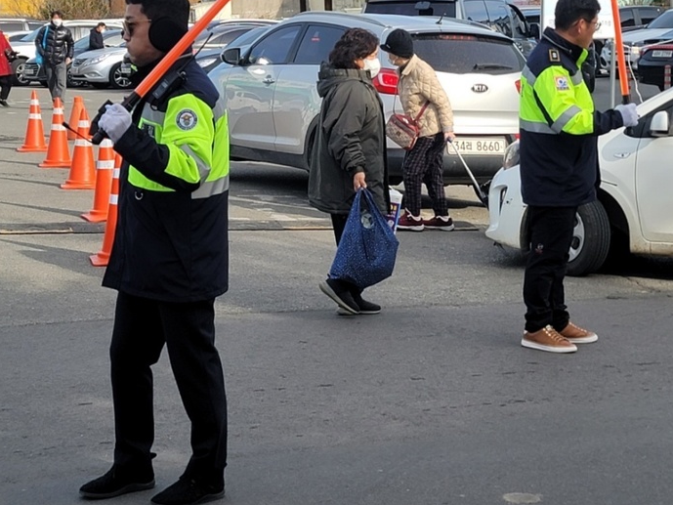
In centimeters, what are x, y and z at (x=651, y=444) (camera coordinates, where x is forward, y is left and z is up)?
(548, -131, -80)

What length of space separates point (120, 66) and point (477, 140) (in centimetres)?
2070

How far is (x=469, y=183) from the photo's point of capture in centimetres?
1238

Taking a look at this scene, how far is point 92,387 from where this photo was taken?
21.2 ft

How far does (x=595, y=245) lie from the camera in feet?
29.8

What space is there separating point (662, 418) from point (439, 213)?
225 inches

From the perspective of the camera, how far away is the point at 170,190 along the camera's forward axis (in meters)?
4.57

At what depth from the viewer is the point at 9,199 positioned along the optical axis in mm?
12919

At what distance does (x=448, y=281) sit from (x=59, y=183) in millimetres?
6316

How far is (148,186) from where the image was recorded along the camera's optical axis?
4.60 metres

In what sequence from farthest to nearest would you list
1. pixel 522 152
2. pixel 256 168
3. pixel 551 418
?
pixel 256 168 → pixel 522 152 → pixel 551 418

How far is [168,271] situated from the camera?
15.2 feet

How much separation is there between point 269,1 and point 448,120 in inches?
1992

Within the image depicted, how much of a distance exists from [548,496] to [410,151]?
21.7 ft

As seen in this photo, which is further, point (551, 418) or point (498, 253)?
point (498, 253)

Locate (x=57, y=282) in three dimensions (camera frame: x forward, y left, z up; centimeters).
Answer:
(905, 191, -21)

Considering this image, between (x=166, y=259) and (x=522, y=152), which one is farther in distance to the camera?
(x=522, y=152)

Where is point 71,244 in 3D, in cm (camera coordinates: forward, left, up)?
(1045, 209, 6)

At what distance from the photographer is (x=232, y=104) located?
13781 millimetres

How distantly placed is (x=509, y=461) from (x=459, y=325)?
257 centimetres

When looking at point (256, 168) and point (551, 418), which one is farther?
point (256, 168)

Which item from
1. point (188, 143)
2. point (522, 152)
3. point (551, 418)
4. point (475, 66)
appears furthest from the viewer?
point (475, 66)

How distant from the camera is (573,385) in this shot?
21.2 feet
